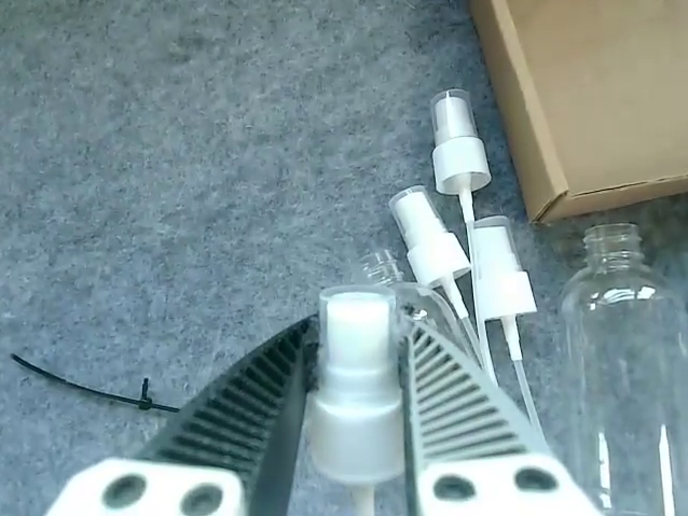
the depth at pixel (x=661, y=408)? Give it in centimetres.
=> Somewhere near 19.2 centimetres.
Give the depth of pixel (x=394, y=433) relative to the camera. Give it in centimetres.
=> Depth: 11.8 centimetres.
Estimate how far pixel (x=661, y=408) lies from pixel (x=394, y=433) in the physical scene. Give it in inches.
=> About 5.4 inches.
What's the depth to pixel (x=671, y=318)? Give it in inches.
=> Maybe 7.7 inches.
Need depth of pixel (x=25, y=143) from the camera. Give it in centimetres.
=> Somewhere near 26.0 centimetres.
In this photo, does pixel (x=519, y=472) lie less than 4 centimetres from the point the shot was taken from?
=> no
